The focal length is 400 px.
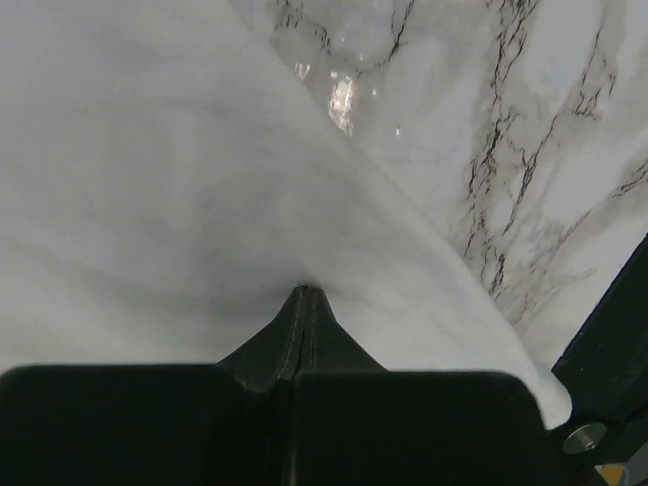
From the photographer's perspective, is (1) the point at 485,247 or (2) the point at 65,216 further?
(1) the point at 485,247

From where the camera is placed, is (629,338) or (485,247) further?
(629,338)

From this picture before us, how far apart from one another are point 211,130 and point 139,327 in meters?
0.080

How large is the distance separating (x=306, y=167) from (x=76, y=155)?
0.067m

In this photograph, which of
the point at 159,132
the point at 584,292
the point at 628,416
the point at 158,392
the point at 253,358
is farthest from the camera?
the point at 628,416

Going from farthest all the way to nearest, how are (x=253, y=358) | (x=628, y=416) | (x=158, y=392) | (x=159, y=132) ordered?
(x=628, y=416), (x=159, y=132), (x=253, y=358), (x=158, y=392)

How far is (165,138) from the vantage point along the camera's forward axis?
116 mm

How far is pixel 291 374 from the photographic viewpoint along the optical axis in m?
0.072

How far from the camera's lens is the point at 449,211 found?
15.2 cm

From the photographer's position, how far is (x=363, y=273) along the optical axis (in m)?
0.154

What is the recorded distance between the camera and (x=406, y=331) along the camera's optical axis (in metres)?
0.174

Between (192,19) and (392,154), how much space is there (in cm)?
7.2

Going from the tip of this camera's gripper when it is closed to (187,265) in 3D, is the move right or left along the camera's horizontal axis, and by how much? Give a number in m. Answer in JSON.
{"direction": "left", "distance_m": 0.042}

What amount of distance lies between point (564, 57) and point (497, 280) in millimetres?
91

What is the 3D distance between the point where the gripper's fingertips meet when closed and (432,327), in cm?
6.2

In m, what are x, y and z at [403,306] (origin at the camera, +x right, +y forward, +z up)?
(0.032, 0.166, -0.024)

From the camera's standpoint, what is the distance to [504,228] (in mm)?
162

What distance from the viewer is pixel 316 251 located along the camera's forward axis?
5.73 inches

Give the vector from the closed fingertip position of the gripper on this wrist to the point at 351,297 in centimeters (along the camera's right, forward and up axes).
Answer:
(1.6, 1.0, -0.1)

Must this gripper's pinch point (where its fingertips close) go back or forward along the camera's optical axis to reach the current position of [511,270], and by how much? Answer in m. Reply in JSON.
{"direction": "forward", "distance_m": 0.026}

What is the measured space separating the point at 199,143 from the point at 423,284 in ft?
0.327

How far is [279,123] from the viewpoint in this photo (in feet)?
0.390

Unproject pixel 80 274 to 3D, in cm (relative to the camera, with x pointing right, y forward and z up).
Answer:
(-8.3, 13.3, -0.9)

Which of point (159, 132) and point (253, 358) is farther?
point (159, 132)

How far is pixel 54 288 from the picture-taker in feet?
0.436

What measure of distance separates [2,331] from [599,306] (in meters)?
0.261

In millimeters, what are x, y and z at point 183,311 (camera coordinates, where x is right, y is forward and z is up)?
(-53, 148, -24)
